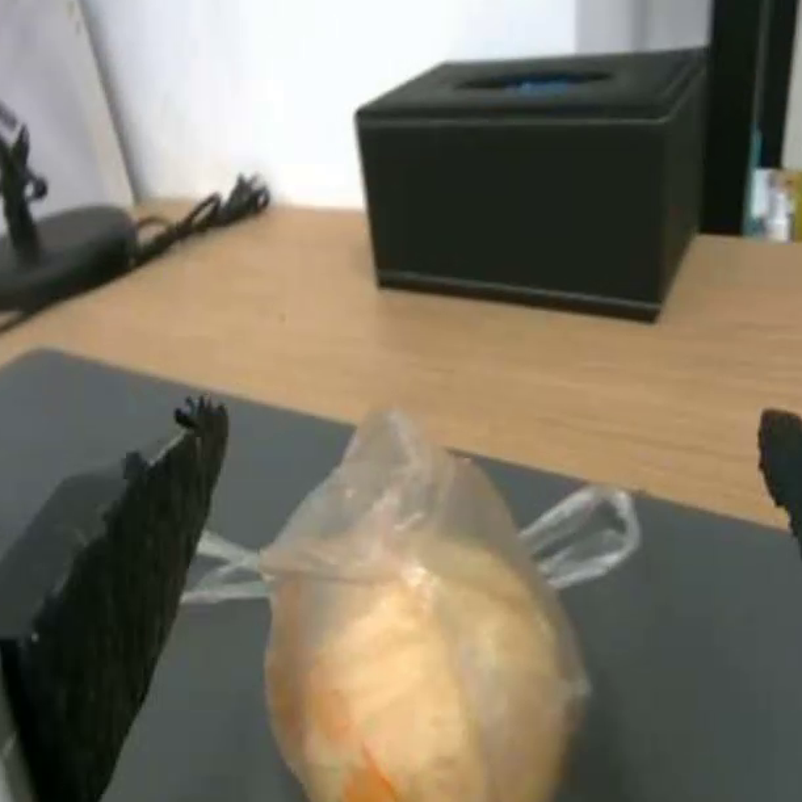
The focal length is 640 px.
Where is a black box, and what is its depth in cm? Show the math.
Pixel: (534, 181)
Opposite edges: (367, 201), (700, 183)
Size in the image = √((700 - 367)² + (201 - 183)²) = 333 px
Actual size ≈ 21.4 cm
Distance from the camera = focal length × actual size / size in the image = 640 × 21.4 / 333 = 41.1 cm
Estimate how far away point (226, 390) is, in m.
0.358
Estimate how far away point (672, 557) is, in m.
0.231
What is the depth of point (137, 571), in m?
0.093
